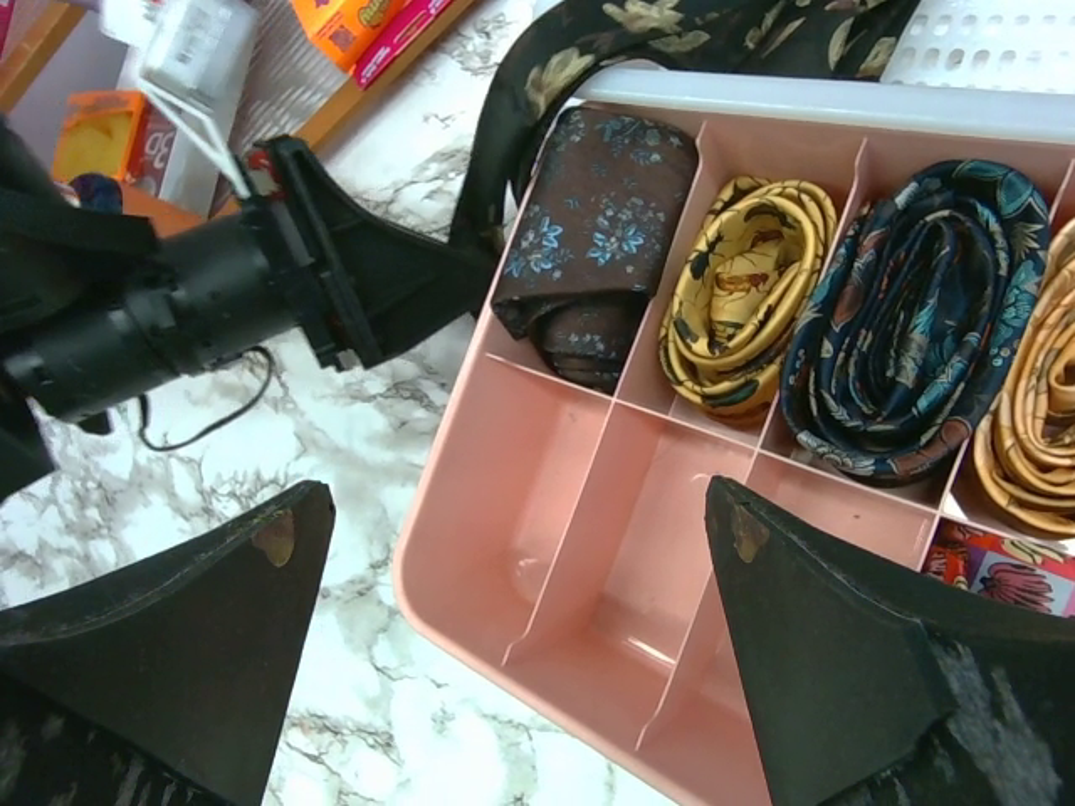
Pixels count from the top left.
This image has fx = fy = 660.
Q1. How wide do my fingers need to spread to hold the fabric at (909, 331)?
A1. 6.1 cm

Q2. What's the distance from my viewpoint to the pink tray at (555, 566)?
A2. 26.7 cm

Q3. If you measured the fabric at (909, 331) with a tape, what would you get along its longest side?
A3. 10.8 cm

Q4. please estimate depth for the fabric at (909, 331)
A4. 22.3 cm

